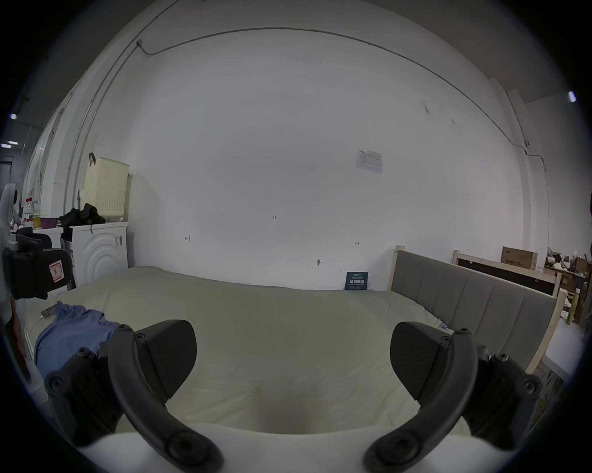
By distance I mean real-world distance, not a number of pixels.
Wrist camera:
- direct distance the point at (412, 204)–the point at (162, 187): 2.03 m
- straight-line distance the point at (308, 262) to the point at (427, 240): 1.09 m
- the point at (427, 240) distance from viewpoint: 1.27 m
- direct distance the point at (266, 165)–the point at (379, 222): 0.92 m
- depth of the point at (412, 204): 1.23 m
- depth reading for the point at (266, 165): 1.14 m
